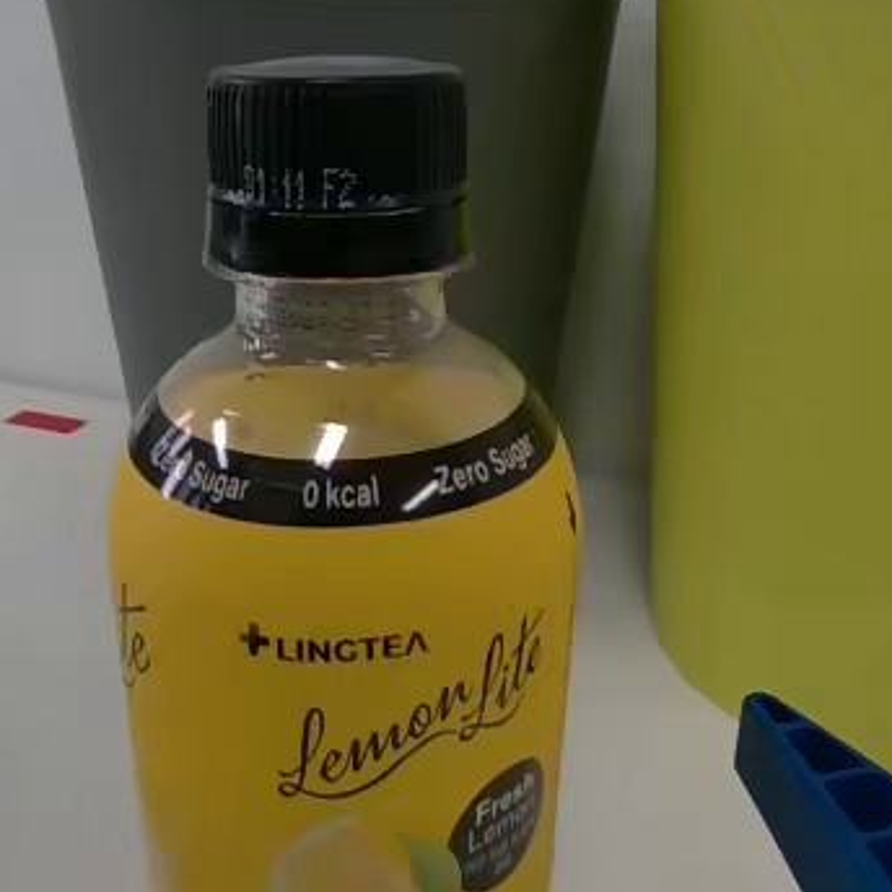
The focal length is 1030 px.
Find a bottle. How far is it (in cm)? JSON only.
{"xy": [351, 750], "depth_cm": 11.6}
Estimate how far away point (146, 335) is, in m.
0.347
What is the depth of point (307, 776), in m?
0.118
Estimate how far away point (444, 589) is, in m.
0.111
